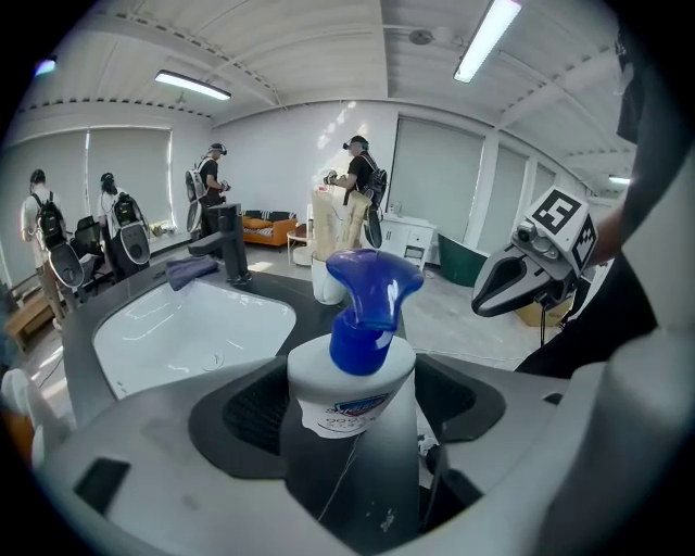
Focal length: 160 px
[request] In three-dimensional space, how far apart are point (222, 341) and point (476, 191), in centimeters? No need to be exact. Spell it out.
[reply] three hundred forty-seven centimetres
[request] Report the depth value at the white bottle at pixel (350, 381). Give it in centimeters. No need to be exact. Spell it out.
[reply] six centimetres
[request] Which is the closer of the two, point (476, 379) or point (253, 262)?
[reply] point (476, 379)
